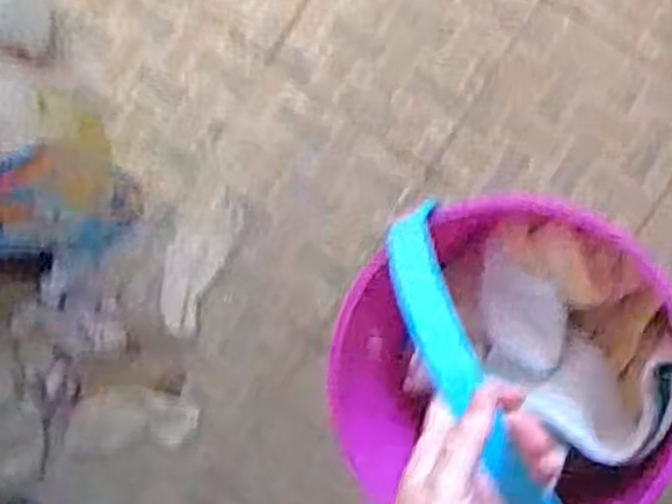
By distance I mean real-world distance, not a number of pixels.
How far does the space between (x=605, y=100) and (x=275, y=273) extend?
0.530 metres

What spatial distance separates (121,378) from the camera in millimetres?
1398

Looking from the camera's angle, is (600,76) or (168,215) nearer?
(600,76)

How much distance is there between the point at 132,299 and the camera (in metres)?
1.395

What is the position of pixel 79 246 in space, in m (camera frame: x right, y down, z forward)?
(-0.341, -0.004, 1.364)

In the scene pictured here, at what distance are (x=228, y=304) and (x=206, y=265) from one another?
64 millimetres

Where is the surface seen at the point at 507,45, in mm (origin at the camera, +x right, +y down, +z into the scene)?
(239, -285, 1247)

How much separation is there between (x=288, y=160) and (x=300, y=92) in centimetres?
9.9

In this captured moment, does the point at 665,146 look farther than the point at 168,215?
No

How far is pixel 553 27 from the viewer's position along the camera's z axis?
123.2cm

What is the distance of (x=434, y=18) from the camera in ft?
4.205

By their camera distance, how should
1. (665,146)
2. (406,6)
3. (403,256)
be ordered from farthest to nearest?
1. (406,6)
2. (665,146)
3. (403,256)

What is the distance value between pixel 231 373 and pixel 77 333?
22.0 cm

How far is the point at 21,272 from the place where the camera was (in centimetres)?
134.1

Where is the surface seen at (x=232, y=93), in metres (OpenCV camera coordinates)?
(-0.136, -0.224, 1.372)

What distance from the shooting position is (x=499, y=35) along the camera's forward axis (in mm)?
1251

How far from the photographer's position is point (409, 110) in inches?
50.48

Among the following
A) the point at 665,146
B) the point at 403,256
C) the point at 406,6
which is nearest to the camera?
the point at 403,256

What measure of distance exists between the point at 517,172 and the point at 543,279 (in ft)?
1.967

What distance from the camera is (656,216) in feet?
3.754

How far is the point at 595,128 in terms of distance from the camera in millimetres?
1203

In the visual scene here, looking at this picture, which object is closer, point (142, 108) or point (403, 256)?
point (403, 256)

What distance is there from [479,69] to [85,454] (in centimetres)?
79.2
